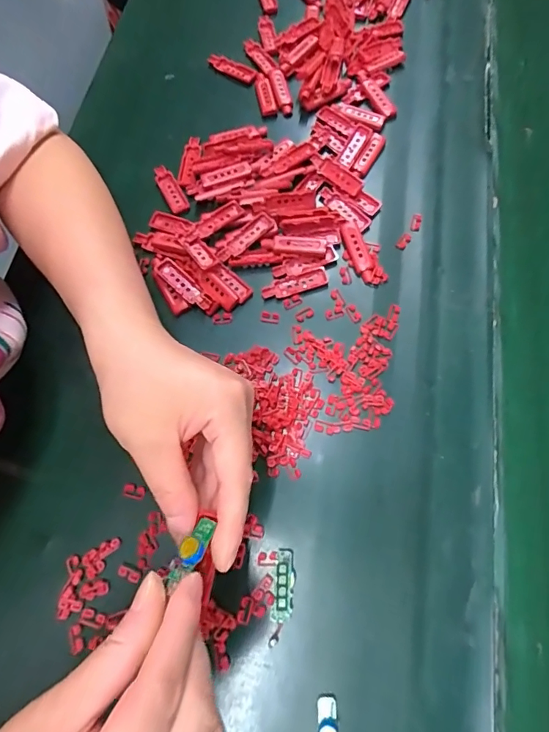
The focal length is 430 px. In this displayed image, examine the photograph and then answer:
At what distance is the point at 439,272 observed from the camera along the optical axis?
338 millimetres

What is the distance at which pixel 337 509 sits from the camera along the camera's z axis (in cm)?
30.6

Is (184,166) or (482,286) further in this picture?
(184,166)

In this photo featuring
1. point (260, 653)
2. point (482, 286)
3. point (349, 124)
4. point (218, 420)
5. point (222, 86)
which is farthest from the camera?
point (222, 86)

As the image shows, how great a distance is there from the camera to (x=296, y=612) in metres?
0.29

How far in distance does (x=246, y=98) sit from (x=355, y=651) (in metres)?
0.47

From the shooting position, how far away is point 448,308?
33.1cm

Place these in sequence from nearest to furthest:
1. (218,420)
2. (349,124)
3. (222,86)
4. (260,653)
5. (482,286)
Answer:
(218,420)
(260,653)
(482,286)
(349,124)
(222,86)

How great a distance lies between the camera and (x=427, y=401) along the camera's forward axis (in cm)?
31.4

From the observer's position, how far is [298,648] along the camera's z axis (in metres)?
0.28

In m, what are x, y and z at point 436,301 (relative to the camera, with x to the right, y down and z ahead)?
(0.133, -0.055, 0.333)

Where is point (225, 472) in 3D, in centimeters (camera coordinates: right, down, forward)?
(-2.3, 5.1, 22.3)

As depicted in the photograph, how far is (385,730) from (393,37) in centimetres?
57.1

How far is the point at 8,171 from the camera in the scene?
0.29 metres

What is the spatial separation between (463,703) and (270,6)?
62.8 cm

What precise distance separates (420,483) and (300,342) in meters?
0.13

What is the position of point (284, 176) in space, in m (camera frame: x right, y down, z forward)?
(0.011, -0.170, 0.361)

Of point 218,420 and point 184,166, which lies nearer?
point 218,420

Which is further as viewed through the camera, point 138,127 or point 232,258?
point 138,127

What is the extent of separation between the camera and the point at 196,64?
0.42 m

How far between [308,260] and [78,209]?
0.17 m

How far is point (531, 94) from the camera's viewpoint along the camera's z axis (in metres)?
0.39

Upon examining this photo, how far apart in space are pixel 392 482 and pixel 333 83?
0.36 m
